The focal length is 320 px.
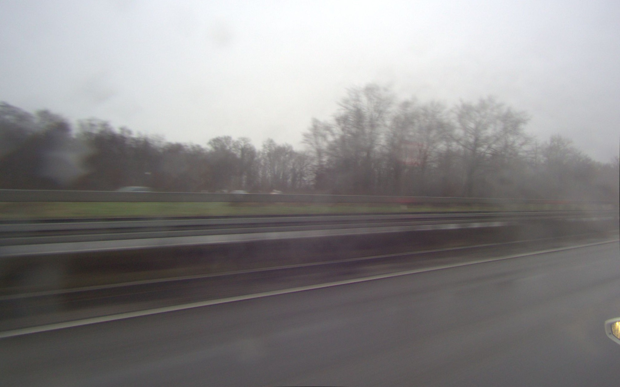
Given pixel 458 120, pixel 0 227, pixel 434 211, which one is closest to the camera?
pixel 0 227

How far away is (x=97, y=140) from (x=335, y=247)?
5017 millimetres

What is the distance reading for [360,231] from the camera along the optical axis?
9678mm

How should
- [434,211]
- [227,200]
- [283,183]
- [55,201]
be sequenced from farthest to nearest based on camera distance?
[434,211] → [283,183] → [227,200] → [55,201]

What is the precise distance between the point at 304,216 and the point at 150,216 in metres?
3.23

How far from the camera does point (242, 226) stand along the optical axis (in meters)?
6.67

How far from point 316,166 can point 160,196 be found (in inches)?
2005

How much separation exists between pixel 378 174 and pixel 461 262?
380cm

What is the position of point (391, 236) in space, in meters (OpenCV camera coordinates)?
(2.34, 1.16, 9.41)

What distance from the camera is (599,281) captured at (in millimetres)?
5766

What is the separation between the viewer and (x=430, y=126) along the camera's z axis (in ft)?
30.7

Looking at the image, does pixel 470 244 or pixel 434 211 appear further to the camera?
pixel 434 211

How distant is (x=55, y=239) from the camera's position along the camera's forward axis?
200 inches

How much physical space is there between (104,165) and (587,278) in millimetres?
8968

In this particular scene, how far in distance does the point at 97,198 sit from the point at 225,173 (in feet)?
7.48

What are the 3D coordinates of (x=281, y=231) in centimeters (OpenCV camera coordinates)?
(-77, 84, 787)

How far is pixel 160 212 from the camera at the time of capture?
19.9 ft

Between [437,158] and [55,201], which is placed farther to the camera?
[437,158]

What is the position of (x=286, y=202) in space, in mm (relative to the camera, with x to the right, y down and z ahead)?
(-601, 142, 7288)

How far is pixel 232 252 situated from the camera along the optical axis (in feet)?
22.0

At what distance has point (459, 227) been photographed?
11.8 meters

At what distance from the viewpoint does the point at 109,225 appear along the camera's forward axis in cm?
547

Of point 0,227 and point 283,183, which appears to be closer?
point 0,227
